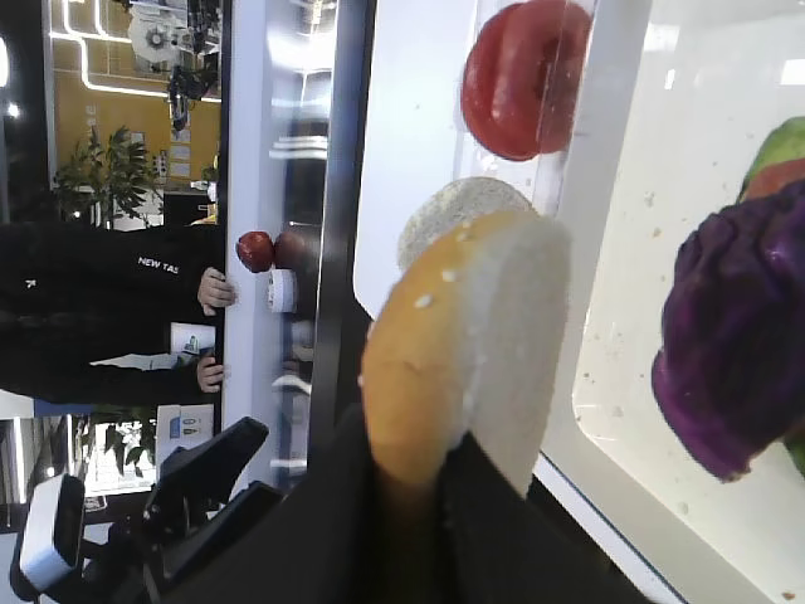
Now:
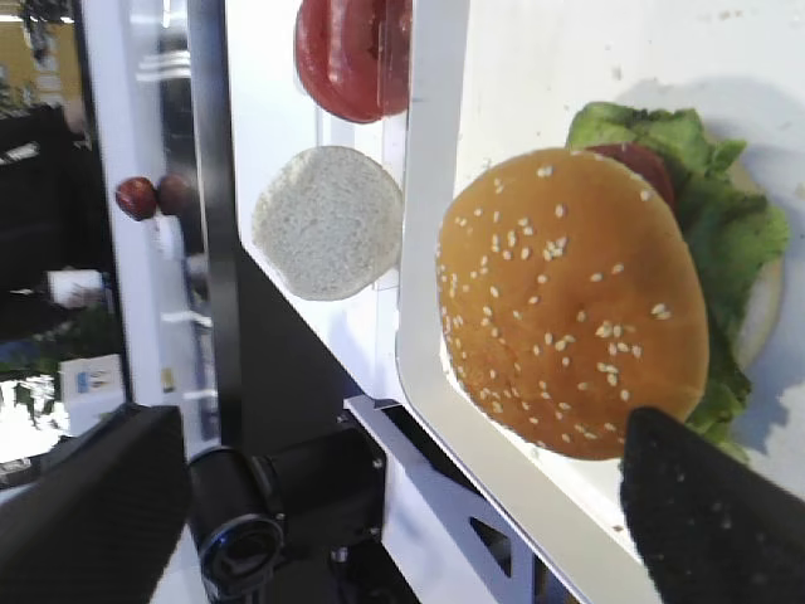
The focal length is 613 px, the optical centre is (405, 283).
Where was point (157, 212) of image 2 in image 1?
[273, 266]
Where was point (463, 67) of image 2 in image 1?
[629, 106]
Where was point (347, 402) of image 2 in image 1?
hidden
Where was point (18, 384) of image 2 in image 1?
[111, 428]
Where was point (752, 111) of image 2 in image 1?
out of view
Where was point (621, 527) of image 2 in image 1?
[790, 592]
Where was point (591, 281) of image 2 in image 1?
out of view
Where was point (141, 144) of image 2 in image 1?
[266, 207]
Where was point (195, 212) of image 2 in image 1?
[313, 265]
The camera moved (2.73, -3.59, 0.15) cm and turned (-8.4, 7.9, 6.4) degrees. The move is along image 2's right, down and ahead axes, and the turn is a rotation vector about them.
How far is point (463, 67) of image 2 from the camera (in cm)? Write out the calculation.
Match in image 1: (629, 106)
Lens distortion: small
Corrected for the turn = (629, 106) rotated by (8.4, -7.9, -6.4) degrees = (521, -7)
Parallax in y = -7 − 67 = -74 px
Pixels from centre = -7 − 283 = -290 px
Depth = (focal length × move down − pixels from centre × move ahead) / parallax = (613 × (-3.59) − (-290) × 0.15) / (-74) = (-2200.67 − (-43.5)) / (-74) = -2157.17 / (-74) = 29.2 cm
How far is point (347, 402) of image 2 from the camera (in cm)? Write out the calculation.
Match in image 1: hidden, so can't triangulate
Depth by eye ≈ 57.3 cm
